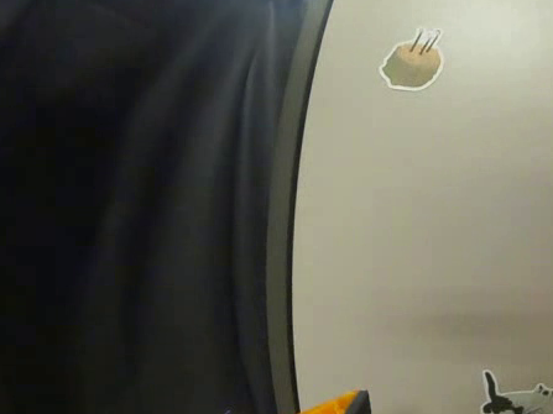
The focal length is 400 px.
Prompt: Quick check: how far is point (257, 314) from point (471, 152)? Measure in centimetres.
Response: 81.7 cm

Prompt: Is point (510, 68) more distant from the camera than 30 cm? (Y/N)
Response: N

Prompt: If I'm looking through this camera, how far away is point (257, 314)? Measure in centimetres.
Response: 93.5 cm

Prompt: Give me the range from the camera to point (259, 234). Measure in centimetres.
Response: 94.5 cm

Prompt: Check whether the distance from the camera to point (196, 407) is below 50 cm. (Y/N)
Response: N

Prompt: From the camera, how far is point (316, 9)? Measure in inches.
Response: 10.1 in

